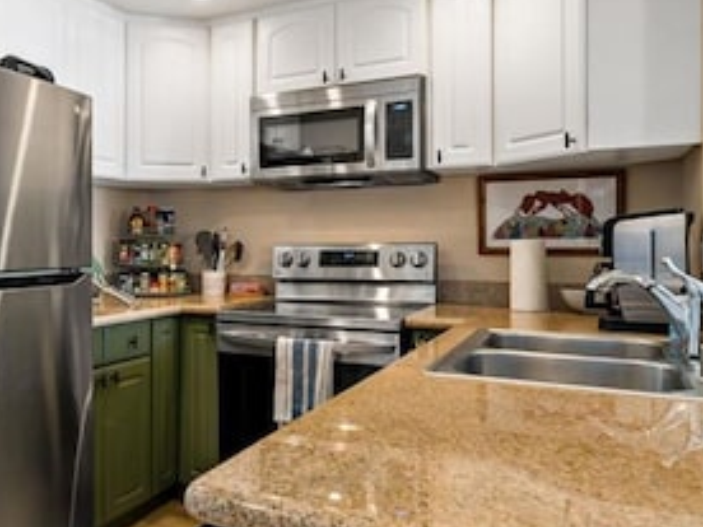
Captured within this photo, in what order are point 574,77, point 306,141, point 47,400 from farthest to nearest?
point 306,141 > point 574,77 > point 47,400

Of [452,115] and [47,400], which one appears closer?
[47,400]

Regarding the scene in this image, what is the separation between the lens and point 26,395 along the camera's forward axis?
166 cm

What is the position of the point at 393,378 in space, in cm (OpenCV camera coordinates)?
(7, 22, 141)

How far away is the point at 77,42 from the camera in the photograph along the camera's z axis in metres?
2.69

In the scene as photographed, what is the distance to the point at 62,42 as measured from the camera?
259cm

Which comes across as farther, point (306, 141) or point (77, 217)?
point (306, 141)

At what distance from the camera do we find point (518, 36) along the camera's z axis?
269 centimetres

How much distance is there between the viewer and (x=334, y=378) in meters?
2.62

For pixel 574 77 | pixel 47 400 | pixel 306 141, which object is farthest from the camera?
pixel 306 141

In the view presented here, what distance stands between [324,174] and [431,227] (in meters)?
0.59

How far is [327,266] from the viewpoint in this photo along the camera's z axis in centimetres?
325

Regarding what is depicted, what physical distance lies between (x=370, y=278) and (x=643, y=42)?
140 centimetres

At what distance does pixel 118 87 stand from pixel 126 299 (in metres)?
0.98

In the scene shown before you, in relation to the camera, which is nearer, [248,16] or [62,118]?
[62,118]

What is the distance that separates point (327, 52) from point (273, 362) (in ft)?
4.47

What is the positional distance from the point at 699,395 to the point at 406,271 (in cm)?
188

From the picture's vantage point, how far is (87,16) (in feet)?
9.03

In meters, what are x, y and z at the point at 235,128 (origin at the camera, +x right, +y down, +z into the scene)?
(-0.55, -0.63, 3.14)

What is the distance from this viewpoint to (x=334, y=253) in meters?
3.24

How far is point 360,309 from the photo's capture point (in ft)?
10.4

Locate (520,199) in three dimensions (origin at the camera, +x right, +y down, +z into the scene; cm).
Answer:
(67, -27, 313)

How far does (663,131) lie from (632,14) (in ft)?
1.25
